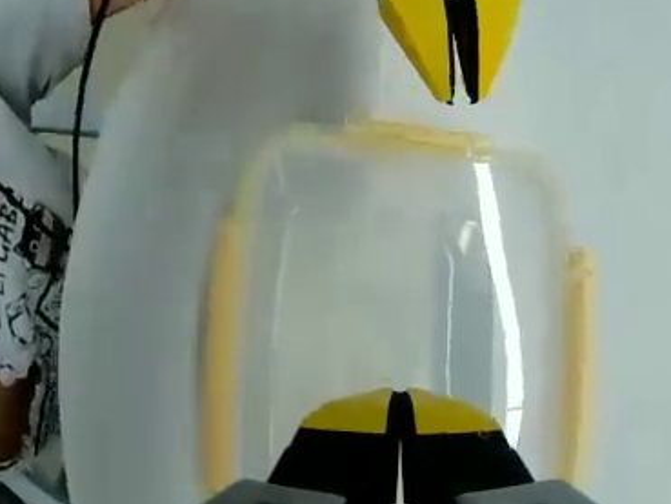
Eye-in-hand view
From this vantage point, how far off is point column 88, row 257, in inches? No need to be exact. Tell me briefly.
Roughly 8 in.

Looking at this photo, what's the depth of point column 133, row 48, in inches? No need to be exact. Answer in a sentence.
The camera is 10 in from point column 133, row 48.

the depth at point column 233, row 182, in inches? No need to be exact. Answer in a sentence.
I'd say 9 in.

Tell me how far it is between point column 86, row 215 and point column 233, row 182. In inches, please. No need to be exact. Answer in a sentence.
I get 4 in.

